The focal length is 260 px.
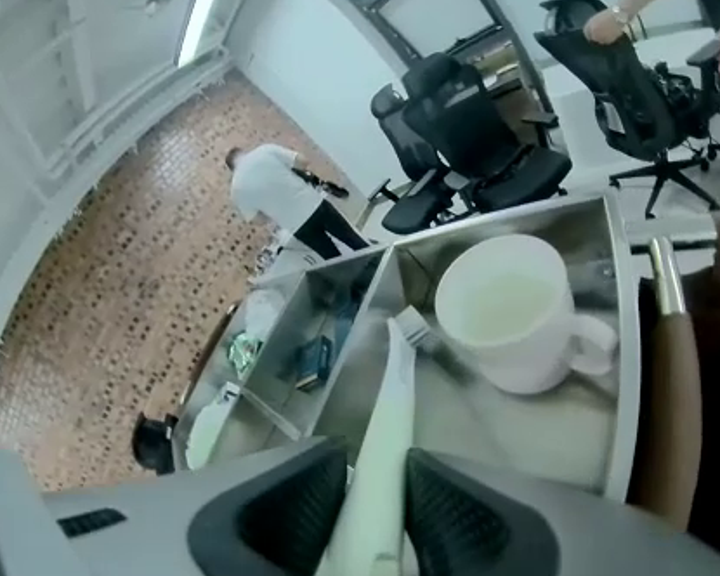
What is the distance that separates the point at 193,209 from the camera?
6.942 feet

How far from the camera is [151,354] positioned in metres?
1.807

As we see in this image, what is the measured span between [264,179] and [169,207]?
1.100 metres

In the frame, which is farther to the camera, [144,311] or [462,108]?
[144,311]

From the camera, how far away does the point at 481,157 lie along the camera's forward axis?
1319 mm

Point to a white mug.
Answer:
[502,313]

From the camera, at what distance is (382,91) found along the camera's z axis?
1.408 meters

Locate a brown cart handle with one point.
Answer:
[672,386]

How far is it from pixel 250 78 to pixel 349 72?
4.184 feet

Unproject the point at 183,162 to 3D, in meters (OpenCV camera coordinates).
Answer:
(-1.647, -1.187, 2.058)

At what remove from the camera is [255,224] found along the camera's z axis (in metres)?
2.468

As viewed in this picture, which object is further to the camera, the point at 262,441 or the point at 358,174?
the point at 358,174

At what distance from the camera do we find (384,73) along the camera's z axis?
6.331ft

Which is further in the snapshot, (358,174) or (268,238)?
(358,174)

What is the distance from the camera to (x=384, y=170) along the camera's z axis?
9.517 ft

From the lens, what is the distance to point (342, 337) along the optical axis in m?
0.349

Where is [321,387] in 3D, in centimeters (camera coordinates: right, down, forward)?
(-5.6, 14.3, 35.5)

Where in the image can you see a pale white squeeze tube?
(387, 386)

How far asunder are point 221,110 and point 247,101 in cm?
33.2

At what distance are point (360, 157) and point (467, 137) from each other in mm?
1839
